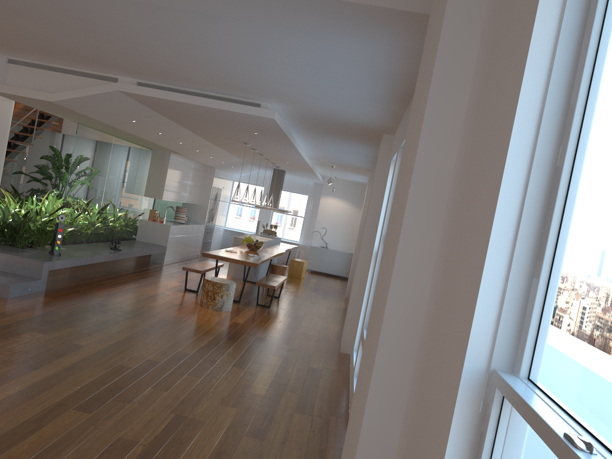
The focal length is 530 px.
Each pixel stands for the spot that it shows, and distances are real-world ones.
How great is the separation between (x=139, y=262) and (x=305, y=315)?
3.87 metres

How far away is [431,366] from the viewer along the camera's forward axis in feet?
4.71

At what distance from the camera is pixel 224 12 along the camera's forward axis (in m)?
3.05

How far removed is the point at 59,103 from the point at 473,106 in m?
5.69

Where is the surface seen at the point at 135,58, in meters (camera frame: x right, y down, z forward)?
(-1.61, -1.61, 5.01)

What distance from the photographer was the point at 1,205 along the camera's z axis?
8.50 m

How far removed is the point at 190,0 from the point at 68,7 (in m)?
1.40

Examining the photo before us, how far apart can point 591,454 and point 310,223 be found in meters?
14.9

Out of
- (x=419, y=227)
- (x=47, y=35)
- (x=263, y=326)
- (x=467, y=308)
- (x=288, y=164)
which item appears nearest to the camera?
(x=467, y=308)

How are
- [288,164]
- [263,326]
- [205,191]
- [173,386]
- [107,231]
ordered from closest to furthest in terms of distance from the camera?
[173,386]
[263,326]
[107,231]
[288,164]
[205,191]

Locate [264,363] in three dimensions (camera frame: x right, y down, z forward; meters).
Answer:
(-0.42, 1.37, 5.40)

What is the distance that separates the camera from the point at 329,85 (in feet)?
15.1

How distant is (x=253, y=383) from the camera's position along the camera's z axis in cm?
475

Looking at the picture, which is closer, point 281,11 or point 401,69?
point 281,11

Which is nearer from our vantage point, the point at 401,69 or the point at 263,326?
the point at 401,69

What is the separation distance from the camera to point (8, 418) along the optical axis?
3250 millimetres

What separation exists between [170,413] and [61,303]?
10.3ft

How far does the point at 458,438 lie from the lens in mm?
1111

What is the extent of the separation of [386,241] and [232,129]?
17.6 feet

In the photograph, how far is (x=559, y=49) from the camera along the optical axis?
3.53 ft

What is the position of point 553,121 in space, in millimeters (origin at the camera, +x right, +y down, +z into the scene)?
(504, -219, 1078)

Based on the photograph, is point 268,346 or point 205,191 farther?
point 205,191

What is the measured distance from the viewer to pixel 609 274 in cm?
82
